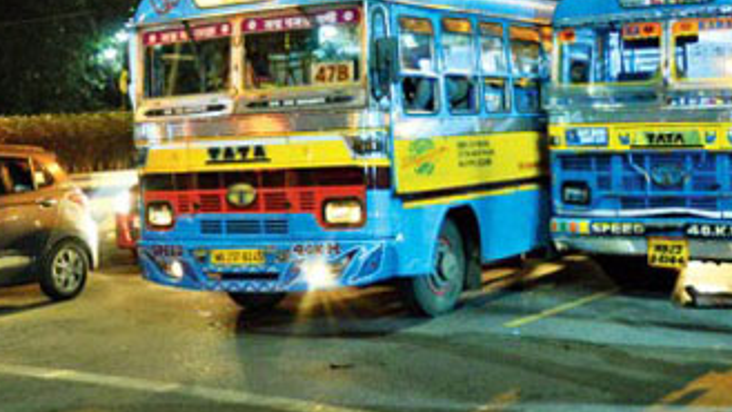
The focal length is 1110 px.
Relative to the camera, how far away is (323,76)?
9718 millimetres

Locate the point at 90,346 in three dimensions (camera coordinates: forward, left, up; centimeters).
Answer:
(977, 238, -120)

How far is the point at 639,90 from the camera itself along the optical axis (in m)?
11.1

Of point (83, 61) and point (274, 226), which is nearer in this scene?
point (274, 226)

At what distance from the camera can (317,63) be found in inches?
384

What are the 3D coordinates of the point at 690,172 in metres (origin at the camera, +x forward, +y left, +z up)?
(10.79, -3.16, 0.33)

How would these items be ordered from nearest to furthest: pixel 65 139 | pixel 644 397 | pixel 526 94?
1. pixel 644 397
2. pixel 526 94
3. pixel 65 139

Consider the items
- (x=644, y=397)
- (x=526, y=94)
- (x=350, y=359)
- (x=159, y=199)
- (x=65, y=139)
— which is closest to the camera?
(x=644, y=397)

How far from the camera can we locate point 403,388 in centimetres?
786

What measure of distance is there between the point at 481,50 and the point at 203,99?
301cm

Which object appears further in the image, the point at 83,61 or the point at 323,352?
the point at 83,61

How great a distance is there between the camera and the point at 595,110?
11.4 meters

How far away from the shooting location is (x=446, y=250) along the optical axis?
10860 millimetres

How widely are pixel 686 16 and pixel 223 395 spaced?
6126mm

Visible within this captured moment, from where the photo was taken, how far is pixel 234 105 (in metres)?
10.1

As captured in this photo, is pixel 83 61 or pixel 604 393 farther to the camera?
pixel 83 61

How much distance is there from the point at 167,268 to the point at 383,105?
2578 mm

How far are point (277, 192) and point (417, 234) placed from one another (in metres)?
1.33

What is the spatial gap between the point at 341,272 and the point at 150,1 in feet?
11.2

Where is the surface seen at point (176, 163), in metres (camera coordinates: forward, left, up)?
(10.31, 1.74, 0.39)

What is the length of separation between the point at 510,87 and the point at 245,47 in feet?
10.7

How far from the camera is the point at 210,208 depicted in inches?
398

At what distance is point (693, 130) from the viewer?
10721mm
